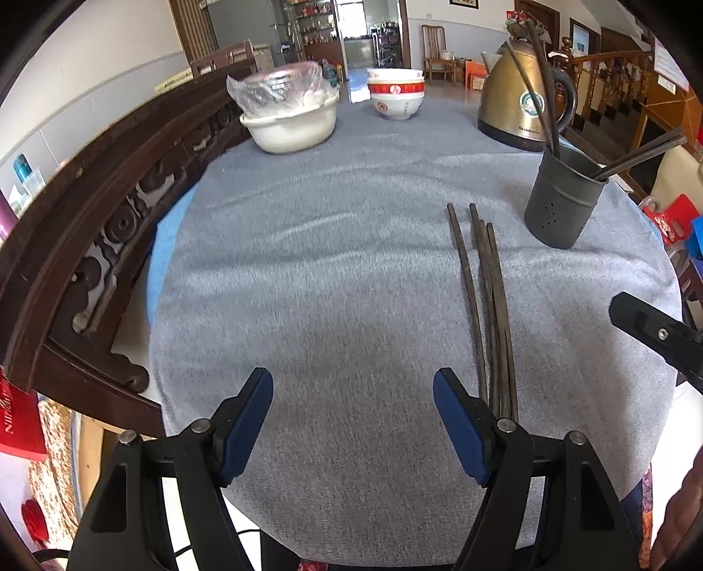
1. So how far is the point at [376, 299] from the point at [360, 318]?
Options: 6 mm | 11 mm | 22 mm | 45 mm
22 mm
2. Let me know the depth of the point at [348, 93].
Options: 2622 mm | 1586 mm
2622 mm
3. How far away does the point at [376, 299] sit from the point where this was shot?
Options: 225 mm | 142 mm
225 mm
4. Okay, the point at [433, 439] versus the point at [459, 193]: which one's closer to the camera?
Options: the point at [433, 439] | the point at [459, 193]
the point at [433, 439]
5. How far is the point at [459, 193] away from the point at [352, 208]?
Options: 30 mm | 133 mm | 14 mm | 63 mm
133 mm
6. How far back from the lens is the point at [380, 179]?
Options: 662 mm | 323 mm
323 mm
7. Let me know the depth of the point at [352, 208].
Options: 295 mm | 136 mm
295 mm
